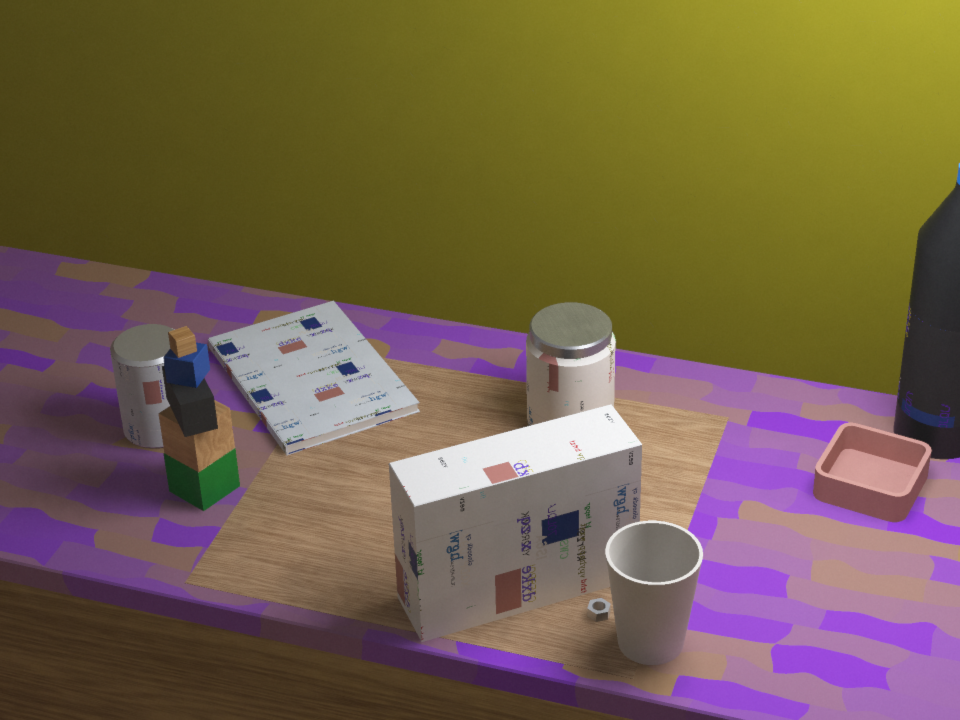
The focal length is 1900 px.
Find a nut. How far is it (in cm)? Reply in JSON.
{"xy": [596, 607], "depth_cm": 173.9}
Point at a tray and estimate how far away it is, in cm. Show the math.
Pixel: (872, 472)
Edges: (821, 456), (922, 486)
Size in pixels = sqrt((922 - 821)**2 + (486 - 456)**2) = 105 px
Physical size ~ 10.1 cm
Distance from the camera = focal length * physical size / size in pixels = 1900 * 10.1 / 105 = 182.8 cm
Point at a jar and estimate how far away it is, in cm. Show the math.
Pixel: (569, 362)
Edges: (526, 364), (614, 364)
Size in pixels = 614 - 526 = 88 px
Physical size ~ 8.8 cm
Distance from the camera = focal length * physical size / size in pixels = 1900 * 8.8 / 88 = 190.0 cm
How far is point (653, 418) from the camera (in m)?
1.974
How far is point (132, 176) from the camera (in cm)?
248.0
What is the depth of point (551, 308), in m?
1.925
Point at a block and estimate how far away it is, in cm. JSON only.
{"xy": [192, 407], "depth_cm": 179.1}
